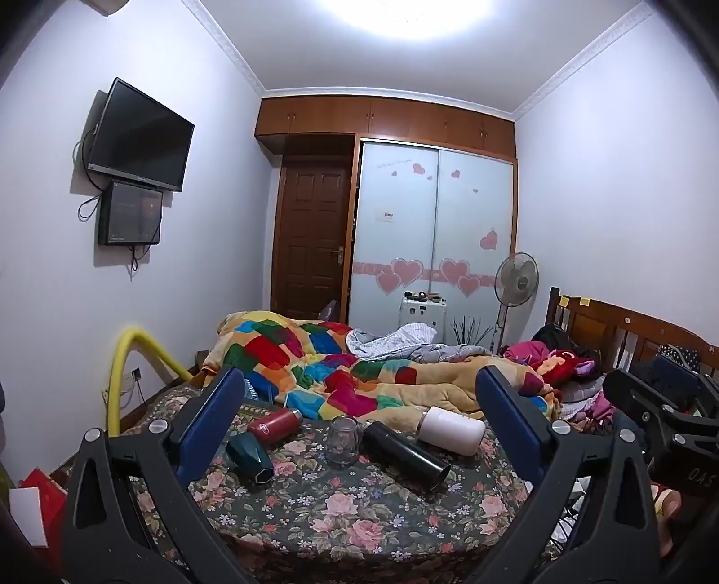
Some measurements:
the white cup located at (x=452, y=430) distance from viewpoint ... 0.497 m
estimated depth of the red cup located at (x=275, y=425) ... 0.514 m
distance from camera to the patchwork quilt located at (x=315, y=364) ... 1.132 m
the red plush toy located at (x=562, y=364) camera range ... 0.987 m
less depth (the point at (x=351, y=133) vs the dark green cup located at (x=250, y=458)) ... The dark green cup located at (x=250, y=458)
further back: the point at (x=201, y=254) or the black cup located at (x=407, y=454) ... The point at (x=201, y=254)
